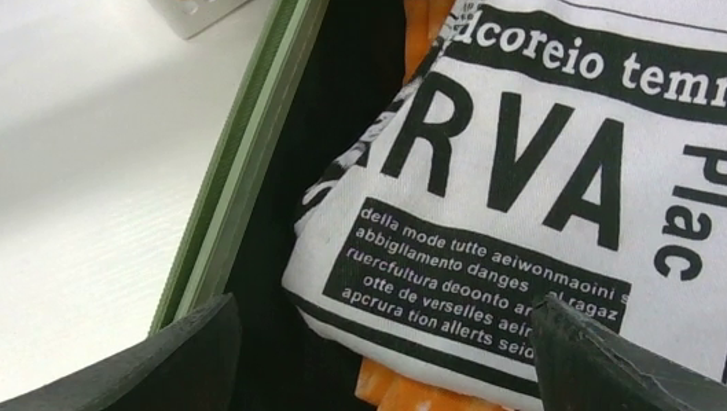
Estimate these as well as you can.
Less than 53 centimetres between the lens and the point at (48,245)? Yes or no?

Yes.

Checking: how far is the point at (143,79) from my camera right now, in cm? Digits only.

38.0

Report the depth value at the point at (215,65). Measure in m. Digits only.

0.377

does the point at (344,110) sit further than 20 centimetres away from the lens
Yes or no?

Yes.

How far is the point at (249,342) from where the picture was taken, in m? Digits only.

0.208

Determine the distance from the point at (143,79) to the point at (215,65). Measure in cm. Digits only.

4.6

